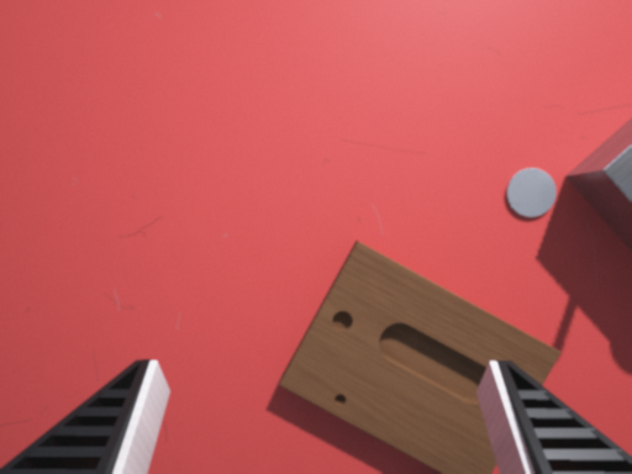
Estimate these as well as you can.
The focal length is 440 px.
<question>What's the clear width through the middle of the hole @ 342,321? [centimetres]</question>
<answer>around 1.0 cm</answer>
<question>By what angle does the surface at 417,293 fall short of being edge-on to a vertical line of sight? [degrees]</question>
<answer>around 90°</answer>
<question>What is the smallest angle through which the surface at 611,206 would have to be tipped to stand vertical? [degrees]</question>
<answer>around 0°</answer>
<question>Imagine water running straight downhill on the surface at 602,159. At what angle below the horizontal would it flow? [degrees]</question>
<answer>around 90°</answer>
